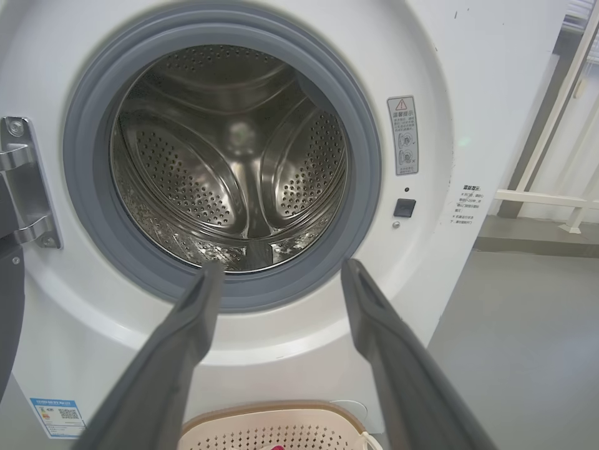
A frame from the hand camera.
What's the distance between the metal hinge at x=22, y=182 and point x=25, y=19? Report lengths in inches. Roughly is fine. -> 6 inches or so.
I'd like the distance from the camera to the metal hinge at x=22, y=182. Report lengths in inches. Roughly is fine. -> About 11 inches.
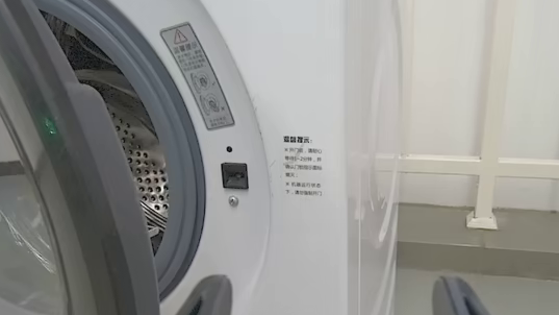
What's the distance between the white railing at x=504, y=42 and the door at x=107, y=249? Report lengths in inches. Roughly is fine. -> 39 inches or so.
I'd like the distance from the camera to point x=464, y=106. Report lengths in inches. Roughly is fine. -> About 46 inches.
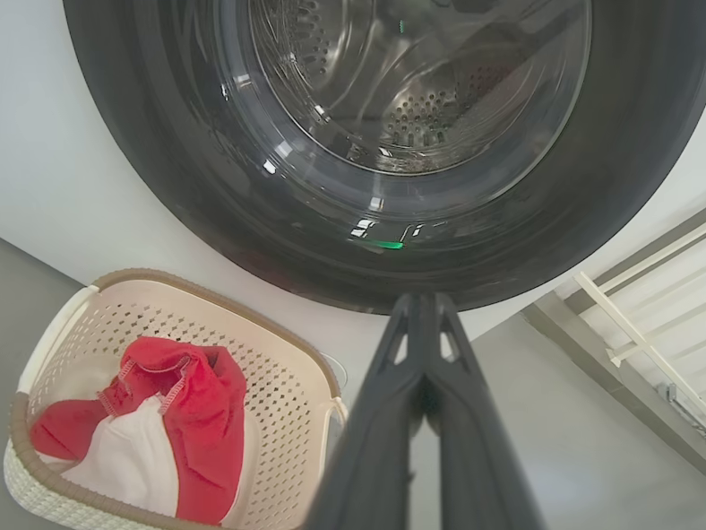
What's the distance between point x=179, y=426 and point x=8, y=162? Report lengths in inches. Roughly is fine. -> 12 inches or so.
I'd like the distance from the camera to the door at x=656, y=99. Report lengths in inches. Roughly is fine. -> About 12 inches.
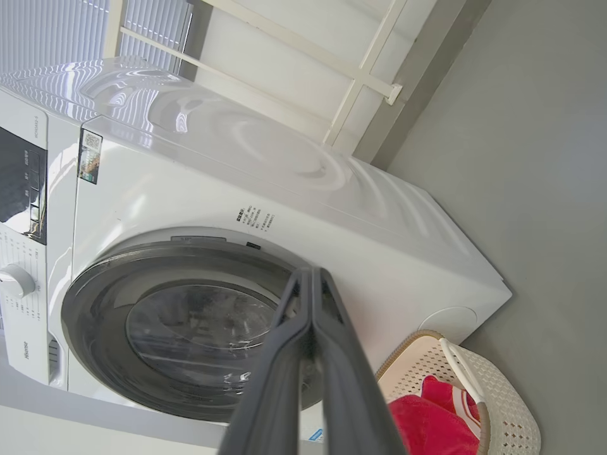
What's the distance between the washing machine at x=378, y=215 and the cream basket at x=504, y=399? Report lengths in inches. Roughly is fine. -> 12 inches or so.
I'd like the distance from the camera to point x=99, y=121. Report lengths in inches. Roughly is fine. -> About 15 inches.
